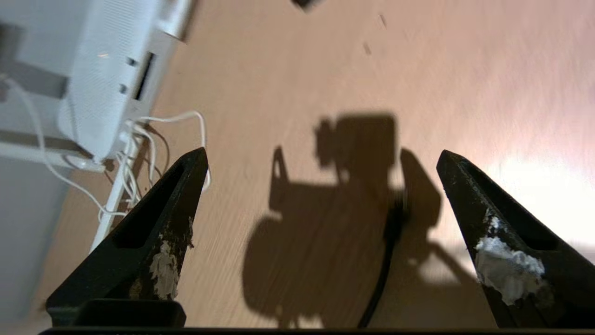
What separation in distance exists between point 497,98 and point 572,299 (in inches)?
7.13

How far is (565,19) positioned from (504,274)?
202mm

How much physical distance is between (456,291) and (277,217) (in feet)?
0.510

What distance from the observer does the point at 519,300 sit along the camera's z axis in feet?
0.251

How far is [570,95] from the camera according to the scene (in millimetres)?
190

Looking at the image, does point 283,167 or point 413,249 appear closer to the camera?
point 413,249

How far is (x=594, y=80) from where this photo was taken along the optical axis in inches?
7.27

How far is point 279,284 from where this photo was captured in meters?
0.282

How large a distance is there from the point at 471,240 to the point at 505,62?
169 mm

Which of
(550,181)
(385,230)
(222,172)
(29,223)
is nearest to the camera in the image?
(550,181)

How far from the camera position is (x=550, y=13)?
0.195m

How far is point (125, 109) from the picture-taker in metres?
0.347

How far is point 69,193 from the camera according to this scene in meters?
0.441

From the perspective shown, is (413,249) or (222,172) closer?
(413,249)

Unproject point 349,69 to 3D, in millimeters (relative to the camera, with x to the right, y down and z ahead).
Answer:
(45, -87, 256)

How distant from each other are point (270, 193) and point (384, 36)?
16.8 centimetres

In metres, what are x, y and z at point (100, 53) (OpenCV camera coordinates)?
(-0.237, -0.144, 0.363)

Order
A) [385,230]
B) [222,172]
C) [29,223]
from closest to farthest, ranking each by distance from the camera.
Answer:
[385,230], [222,172], [29,223]

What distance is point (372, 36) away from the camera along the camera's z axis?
24.8 centimetres

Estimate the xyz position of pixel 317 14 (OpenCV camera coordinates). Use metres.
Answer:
(0.019, -0.142, 0.271)

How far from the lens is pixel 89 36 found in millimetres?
375

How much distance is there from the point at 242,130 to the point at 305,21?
4.64 inches
